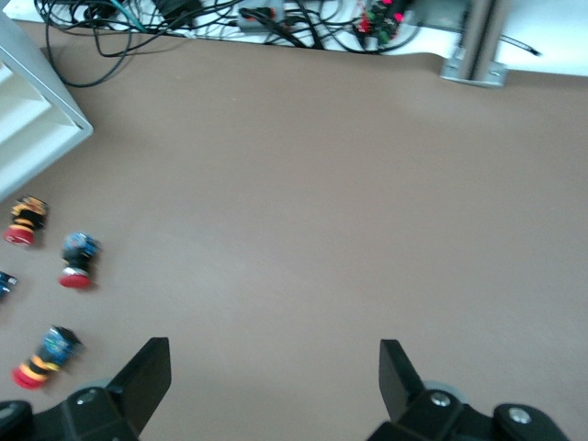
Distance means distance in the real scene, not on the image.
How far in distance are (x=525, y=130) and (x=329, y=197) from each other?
271 mm

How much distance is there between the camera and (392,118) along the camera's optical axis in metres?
0.516

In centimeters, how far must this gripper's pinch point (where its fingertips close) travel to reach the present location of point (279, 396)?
27.4

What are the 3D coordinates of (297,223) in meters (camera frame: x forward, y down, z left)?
(0.484, -0.001, 0.000)

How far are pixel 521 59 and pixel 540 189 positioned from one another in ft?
0.705

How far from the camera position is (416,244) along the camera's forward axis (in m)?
0.437

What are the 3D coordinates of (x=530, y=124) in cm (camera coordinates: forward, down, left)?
(46.5, -13.2, -30.8)

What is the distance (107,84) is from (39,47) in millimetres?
260

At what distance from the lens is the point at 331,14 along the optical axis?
0.631 m

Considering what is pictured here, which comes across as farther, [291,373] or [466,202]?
[466,202]

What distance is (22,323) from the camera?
51.8 cm

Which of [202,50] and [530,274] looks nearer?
[530,274]

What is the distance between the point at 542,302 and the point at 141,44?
0.811 m

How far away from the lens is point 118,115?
0.651 metres

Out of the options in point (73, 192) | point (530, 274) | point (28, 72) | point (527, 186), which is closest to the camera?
point (530, 274)

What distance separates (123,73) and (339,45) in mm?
426

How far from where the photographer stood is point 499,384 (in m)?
0.362

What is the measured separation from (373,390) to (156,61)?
0.687m

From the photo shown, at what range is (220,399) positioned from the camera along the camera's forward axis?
416mm

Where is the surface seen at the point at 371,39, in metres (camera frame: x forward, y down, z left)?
(0.585, -0.307, -0.124)

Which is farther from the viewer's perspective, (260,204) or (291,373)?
(260,204)

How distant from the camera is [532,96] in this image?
0.480 m

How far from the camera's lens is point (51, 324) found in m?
0.506

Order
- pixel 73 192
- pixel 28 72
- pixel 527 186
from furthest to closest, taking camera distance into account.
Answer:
pixel 73 192
pixel 28 72
pixel 527 186

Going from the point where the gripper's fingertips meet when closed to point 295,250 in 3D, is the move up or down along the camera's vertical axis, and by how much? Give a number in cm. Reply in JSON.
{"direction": "up", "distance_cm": 2.8}

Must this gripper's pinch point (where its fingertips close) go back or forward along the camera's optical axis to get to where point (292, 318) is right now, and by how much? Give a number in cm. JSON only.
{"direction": "forward", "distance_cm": 27.1}

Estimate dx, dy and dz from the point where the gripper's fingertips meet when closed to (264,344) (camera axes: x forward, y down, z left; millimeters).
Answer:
(265, 83, 29)
